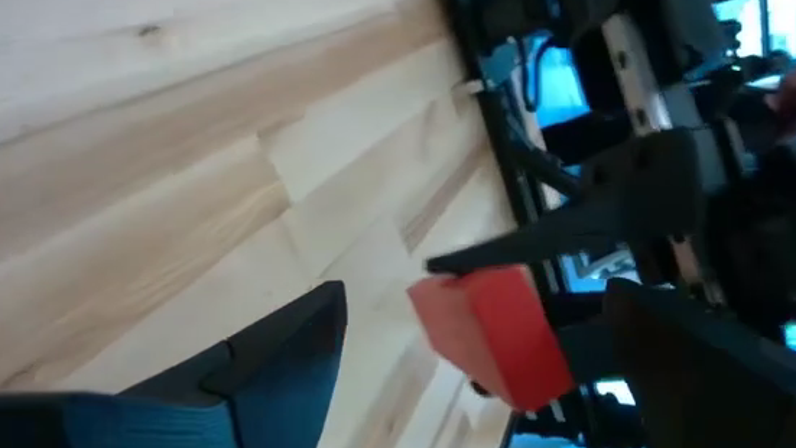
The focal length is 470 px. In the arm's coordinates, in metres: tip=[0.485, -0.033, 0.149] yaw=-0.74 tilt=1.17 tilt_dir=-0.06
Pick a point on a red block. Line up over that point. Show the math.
Red block: pixel (480, 309)
Going straight down, the gripper lands at: (120, 319)
Error right in the picture ≈ 0.006 m
Error up in the picture ≈ -0.001 m
Picture right, in the arm's axes = (cos(yaw), sin(yaw)) = (cos(-0.74), sin(-0.74)) = (0.738, -0.674)
Picture up, in the arm's axes = (-sin(yaw), cos(yaw)) = (0.674, 0.738)
Move = error right × picture right + error up × picture up = 0.006 × (0.738, -0.674) + (-0.001) × (0.674, 0.738) = (0.004, -0.005) m
Goal = tip + move = (0.485, -0.033) + (0.004, -0.005) = (0.489, -0.038) m
Length of the move = √(0.004² + (-0.005)²) = 0.006 m
Already lined up (within 0.02 m)? 0.006 < 0.02, so yes
